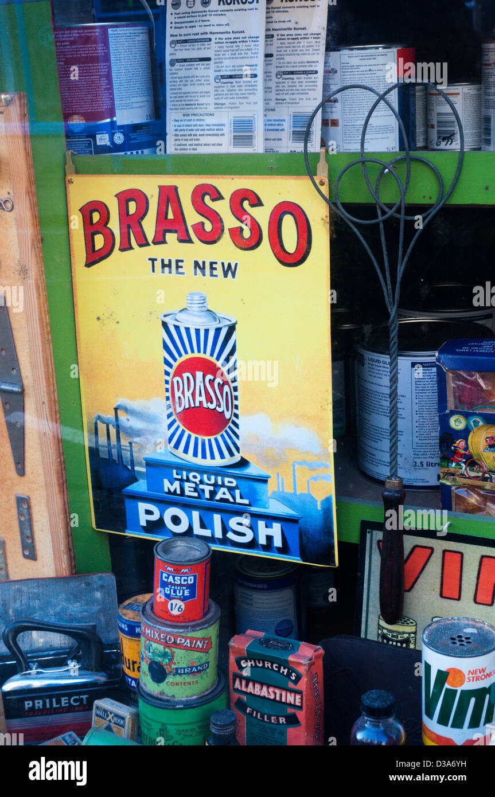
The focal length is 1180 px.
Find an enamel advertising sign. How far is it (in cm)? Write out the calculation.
Pixel: (207, 359)
Endpoints: (175, 178), (239, 551)
Size in pixels = sqrt((239 - 175)**2 + (551 - 178)**2) = 378 px
True size ~ 39.9 cm
Distance = focal length * true size / size in pixels = 1180 * 39.9 / 378 = 124.6 cm
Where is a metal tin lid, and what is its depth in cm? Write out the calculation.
Pixel: (425, 335)
Endpoints: (366, 343), (490, 329)
Size in pixels = sqrt((490 - 366)**2 + (343 - 329)**2) = 125 px
True size ~ 13.4 cm
Distance = focal length * true size / size in pixels = 1180 * 13.4 / 125 = 126.5 cm
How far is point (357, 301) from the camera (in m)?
1.32
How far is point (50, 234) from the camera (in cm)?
127.0
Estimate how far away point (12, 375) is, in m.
1.29
